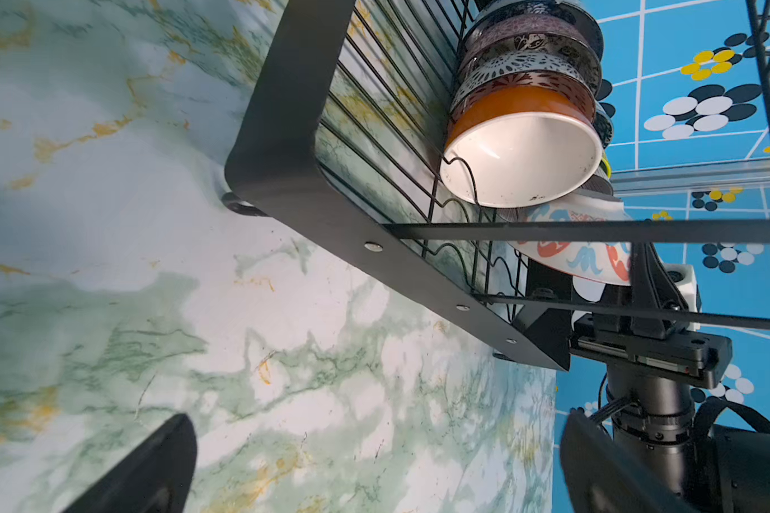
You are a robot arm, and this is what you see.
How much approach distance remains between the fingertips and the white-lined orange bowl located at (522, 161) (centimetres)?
25.6 centimeters
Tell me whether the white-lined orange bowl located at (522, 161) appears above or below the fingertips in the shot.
Above
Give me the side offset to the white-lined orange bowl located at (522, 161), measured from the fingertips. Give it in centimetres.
Right 13.4 centimeters
